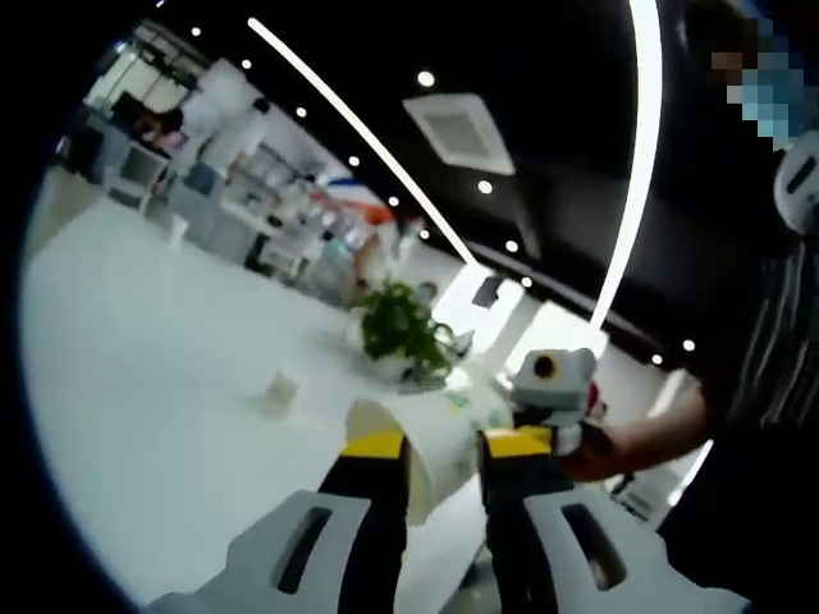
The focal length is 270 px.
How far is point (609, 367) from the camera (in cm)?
446.3
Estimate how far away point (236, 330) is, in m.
0.497
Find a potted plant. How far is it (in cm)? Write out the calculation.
Position in the image: (402, 338)
Edges: (362, 337), (447, 324)
Span in pixels = sqrt((447 - 362)^2 + (337 - 324)^2) = 86 px
Physical span: about 28.1 cm
Depth = focal length * physical span / span in pixels = 270 * 28.1 / 86 = 88.2 cm
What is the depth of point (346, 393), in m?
0.623
